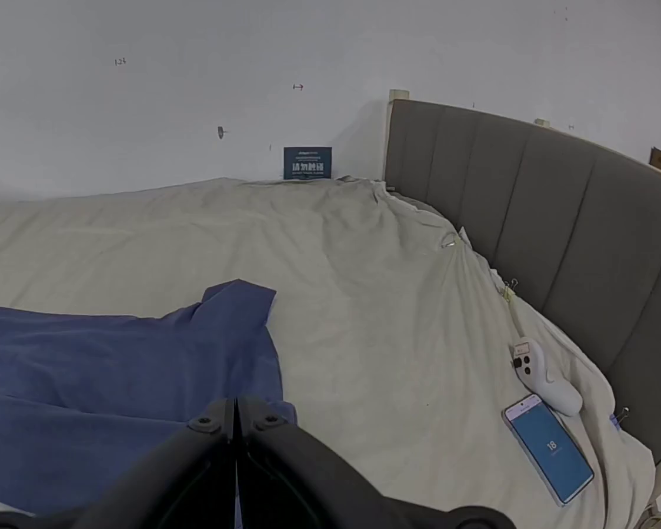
Query: Where along the depth axis is the spot at pixel (x=195, y=295), counting from the camera?
a) 0.507 metres
b) 0.902 metres
Result: a) 0.507 metres
Query: Quick sanity check: the spot at pixel (x=0, y=372) more than 0.12 metres out from the camera?
a) No
b) Yes
Result: b) Yes
Query: depth from camera for the spot at pixel (x=16, y=371)
a) 0.513 metres
b) 0.165 metres
c) 0.093 metres
d) 0.291 metres
Result: d) 0.291 metres
Query: Let me know whether the spot at pixel (x=450, y=109) is farther from the camera than 0.45 metres.
a) Yes
b) No
Result: a) Yes
